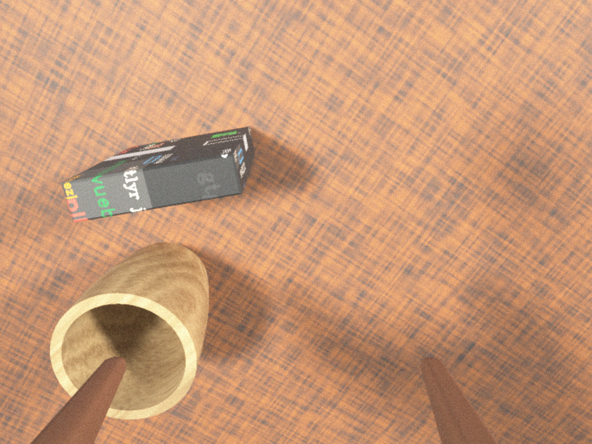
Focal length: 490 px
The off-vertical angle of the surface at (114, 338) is 5°.
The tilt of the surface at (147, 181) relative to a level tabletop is 0°.
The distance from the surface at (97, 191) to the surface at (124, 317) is 10.8 cm.
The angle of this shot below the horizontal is 73°.
